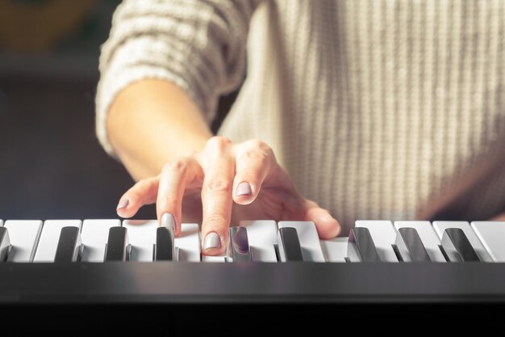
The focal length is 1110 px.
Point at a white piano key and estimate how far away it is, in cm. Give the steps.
Pixel: (467, 233)
Edge pixels: (433, 221), (491, 259)
Apparent size = sqrt((491 - 433)^2 + (259 - 221)^2) = 69 px
Actual size ≈ 4.2 cm
Depth = focal length * actual size / apparent size = 1110 * 4.2 / 69 = 67.6 cm
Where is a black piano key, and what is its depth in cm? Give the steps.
Pixel: (458, 246)
Edge pixels: (444, 230), (477, 261)
Apparent size = sqrt((477 - 444)^2 + (261 - 230)^2) = 45 px
Actual size ≈ 2.6 cm
Depth = focal length * actual size / apparent size = 1110 * 2.6 / 45 = 64.1 cm
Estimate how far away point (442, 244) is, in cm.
65.2
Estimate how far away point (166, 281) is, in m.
0.561
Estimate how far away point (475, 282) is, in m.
0.572
